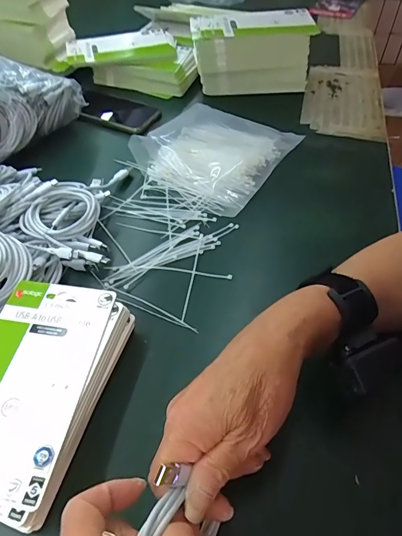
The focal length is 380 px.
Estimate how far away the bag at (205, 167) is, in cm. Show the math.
Edges: (132, 136), (266, 179)
Actual span ≈ 20.7 cm
Span in pixels = sqrt((266 - 132)^2 + (179 - 136)^2) = 141 px
Distance = focal length * actual span / span in pixels = 380 * 20.7 / 141 = 55.8 cm
